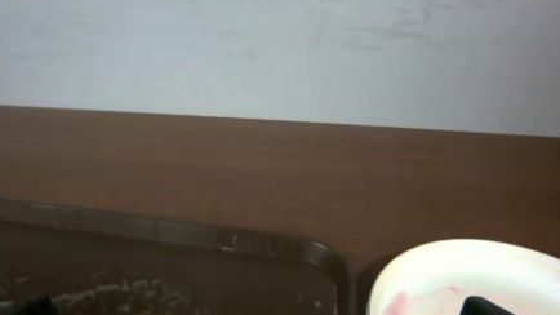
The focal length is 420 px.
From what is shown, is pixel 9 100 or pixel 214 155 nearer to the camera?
pixel 214 155

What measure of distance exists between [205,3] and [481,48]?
14.69 inches

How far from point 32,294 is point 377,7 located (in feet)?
1.652

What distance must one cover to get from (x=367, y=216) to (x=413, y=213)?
4.9 centimetres

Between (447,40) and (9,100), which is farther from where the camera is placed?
(9,100)

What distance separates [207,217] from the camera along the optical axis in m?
0.417

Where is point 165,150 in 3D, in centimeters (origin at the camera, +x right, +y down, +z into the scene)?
(-14.9, -0.9, 53.7)

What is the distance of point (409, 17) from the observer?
55.9 cm

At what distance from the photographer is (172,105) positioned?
24.93 inches

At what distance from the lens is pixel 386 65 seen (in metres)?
0.591

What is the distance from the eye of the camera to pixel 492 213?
44.4 cm

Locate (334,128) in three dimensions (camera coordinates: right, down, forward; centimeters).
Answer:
(7.9, -4.2, 62.0)

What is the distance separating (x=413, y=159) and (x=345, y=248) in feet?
0.686

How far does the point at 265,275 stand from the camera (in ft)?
1.133

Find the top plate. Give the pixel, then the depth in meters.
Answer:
[492, 287], 0.344 meters

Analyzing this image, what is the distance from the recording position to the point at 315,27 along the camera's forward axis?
57.3 cm

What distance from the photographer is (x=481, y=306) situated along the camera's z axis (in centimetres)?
8.8

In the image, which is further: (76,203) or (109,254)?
(76,203)
